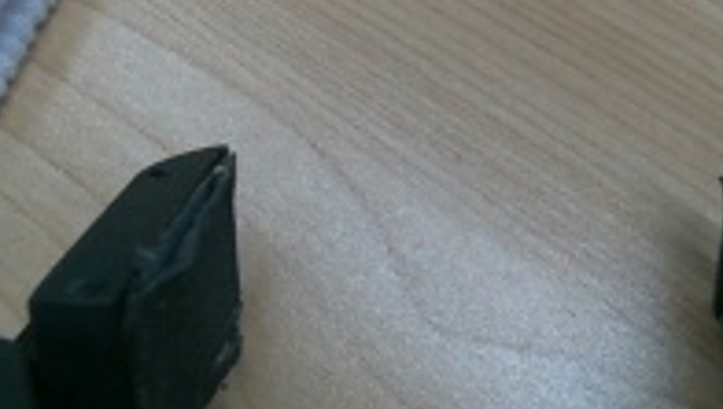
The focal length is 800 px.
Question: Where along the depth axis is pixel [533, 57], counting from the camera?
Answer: Approximately 120 millimeters.

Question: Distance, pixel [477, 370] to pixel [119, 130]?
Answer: Straight line: 62 millimeters.

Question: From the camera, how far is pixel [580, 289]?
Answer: The depth is 107 millimeters.

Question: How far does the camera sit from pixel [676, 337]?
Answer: Pixel [676, 337] sits about 104 millimeters away.

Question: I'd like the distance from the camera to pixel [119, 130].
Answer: Maybe 120 millimeters.

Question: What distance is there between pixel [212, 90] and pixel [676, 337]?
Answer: Estimated: 75 millimeters.

